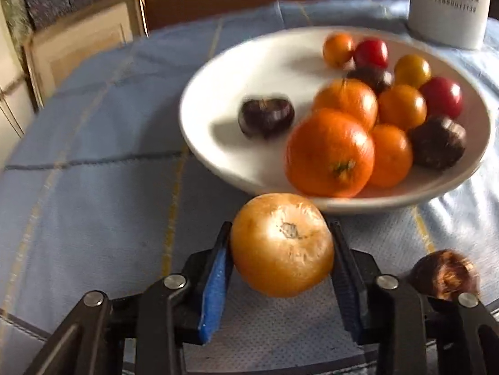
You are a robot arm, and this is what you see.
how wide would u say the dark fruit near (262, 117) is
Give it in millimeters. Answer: 42 millimeters
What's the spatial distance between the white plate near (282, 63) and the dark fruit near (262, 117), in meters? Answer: Just about 0.123 meters.
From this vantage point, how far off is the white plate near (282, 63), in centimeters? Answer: The white plate near (282, 63) sits about 29.1 centimeters away.
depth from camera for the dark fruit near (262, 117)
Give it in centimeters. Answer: Looks like 19.7 centimeters.
